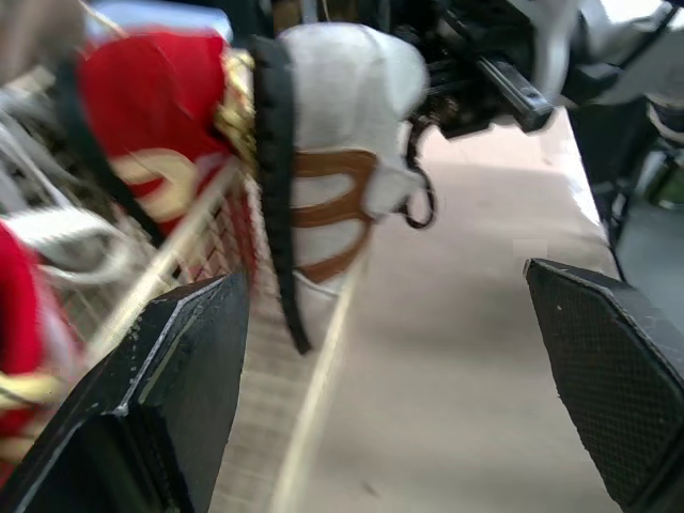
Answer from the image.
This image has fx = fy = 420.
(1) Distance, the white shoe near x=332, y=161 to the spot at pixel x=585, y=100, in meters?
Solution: ~0.136 meters.
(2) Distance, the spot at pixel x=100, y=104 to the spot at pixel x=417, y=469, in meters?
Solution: ~0.233 meters.
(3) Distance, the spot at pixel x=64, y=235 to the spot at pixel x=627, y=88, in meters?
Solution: ~0.277 meters.
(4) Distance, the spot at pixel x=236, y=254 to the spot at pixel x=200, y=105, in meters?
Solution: ~0.093 meters.
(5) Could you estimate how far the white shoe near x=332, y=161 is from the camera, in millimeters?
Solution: ~156 millimeters.
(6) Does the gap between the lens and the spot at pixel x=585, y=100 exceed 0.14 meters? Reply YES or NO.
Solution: YES.
